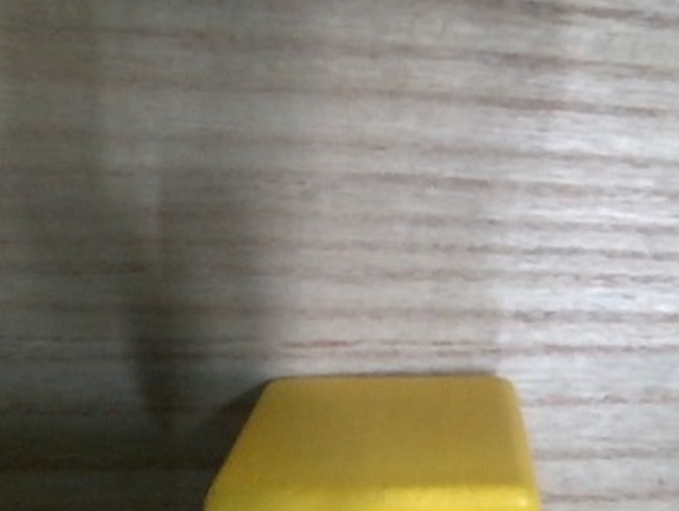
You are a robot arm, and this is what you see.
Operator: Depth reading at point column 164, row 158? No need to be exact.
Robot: Roughly 161 millimetres.
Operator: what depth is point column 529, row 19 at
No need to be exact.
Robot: About 155 millimetres.
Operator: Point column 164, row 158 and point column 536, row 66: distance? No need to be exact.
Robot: My estimate is 70 millimetres.
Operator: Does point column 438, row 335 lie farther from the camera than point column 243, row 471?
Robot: Yep
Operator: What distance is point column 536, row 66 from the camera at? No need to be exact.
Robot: It's roughly 157 millimetres from the lens.
